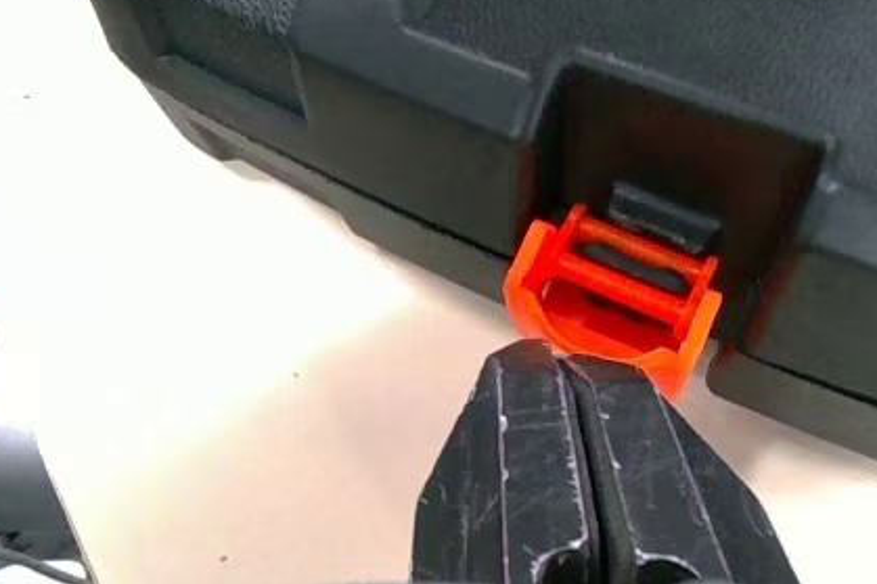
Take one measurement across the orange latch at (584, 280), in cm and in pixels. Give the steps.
Physical size ≈ 2.7 cm
Opposite edges: (518, 252), (708, 334)
Apparent size = √((708 − 518)² + (334 − 252)²) = 207 px
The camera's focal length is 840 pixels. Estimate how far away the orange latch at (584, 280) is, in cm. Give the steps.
Depth = focal length × physical size / apparent size = 840 × 2.7 / 207 = 11.0 cm
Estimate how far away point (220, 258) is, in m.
0.17
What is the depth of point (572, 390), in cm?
8.5
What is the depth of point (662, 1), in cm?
10.8
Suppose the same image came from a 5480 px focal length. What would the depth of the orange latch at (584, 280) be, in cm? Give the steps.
Depth = focal length × physical size / apparent size = 5480 × 2.7 / 207 = 71.5 cm
